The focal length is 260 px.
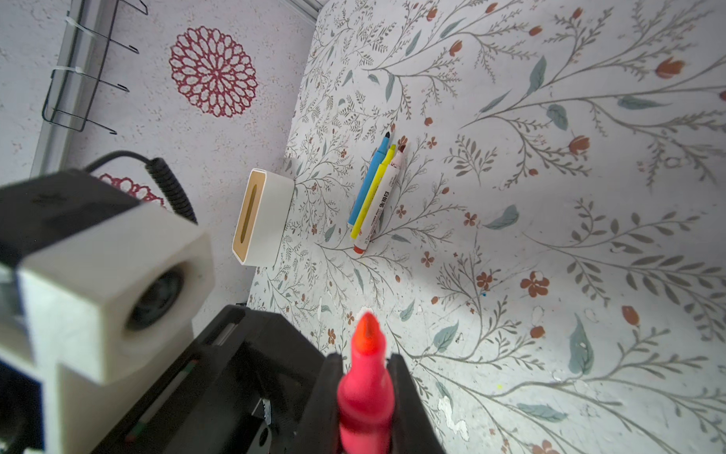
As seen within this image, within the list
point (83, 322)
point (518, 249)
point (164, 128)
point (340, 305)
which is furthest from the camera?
point (164, 128)

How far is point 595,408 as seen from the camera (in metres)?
0.15

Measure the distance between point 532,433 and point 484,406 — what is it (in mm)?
32

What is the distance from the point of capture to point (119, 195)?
7.4cm

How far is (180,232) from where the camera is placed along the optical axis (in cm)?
7.2

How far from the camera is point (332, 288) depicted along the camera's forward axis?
374 mm

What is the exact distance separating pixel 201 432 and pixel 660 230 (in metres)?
0.24

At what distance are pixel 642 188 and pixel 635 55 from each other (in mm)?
81

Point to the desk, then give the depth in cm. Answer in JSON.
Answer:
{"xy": [563, 234], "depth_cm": 17.4}

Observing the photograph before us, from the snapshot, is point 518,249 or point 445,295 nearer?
point 518,249

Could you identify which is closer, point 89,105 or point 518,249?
point 518,249

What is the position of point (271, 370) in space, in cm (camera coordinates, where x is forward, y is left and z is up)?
(11.9, 4.1, -5.9)

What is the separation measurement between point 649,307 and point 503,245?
82mm

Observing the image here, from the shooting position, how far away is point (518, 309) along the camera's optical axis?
18.8cm

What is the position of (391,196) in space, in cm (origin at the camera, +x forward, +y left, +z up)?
(31.2, -3.4, 3.4)

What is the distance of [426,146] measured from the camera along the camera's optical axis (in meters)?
0.28

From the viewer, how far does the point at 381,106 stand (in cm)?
35.7

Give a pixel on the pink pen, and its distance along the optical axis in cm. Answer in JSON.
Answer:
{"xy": [365, 394], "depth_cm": 6.5}

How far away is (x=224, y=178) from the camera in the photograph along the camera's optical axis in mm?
625
